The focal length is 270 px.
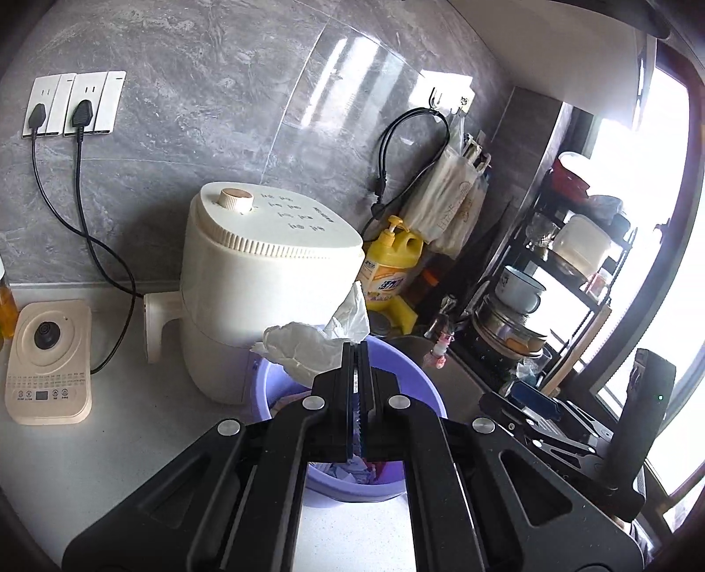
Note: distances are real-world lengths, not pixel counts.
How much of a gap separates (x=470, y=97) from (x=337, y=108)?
385 mm

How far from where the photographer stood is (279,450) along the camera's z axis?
5.8 cm

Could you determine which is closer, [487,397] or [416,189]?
[487,397]

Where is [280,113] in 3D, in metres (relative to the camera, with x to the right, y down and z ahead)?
(-0.110, -0.261, 0.351)

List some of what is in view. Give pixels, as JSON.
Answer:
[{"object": "crumpled tissue", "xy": [309, 348]}]

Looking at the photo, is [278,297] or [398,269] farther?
[398,269]

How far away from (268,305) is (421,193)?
0.450 metres

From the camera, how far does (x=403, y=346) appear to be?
2.179ft

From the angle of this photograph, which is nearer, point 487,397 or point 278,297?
point 487,397

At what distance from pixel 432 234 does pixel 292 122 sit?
1.311 ft

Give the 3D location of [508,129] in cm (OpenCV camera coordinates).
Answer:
(46.3, -45.1, 60.8)

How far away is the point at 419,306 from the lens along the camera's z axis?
2.487ft

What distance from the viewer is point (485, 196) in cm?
64.1

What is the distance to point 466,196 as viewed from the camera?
0.613 metres

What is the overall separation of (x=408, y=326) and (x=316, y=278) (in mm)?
435

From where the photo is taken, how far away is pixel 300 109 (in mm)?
362

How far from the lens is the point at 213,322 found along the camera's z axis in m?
0.246

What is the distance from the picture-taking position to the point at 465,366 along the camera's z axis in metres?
0.629
